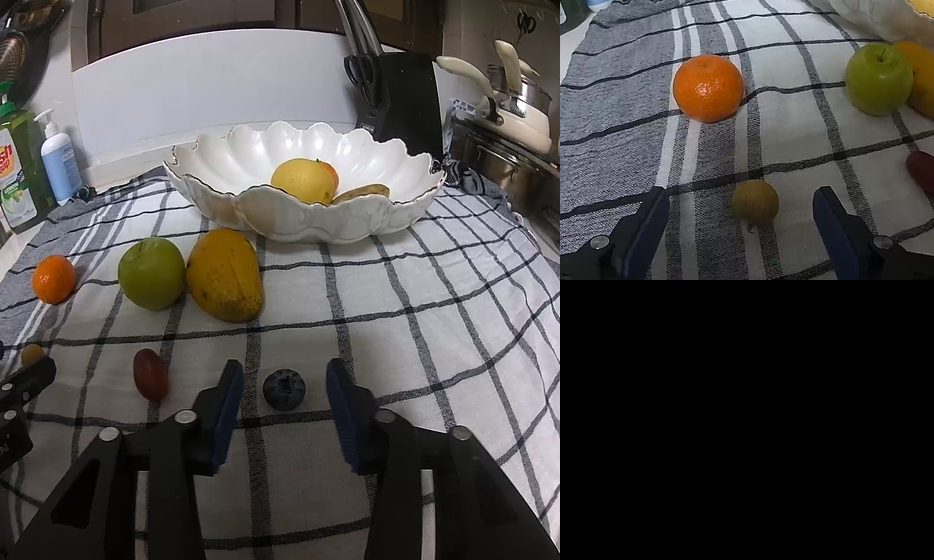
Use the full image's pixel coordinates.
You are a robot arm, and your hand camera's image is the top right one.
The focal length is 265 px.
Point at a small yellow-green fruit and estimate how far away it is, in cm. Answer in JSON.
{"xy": [756, 202], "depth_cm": 11.7}
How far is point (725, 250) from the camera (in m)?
0.119
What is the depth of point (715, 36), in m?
0.247
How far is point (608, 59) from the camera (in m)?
0.232
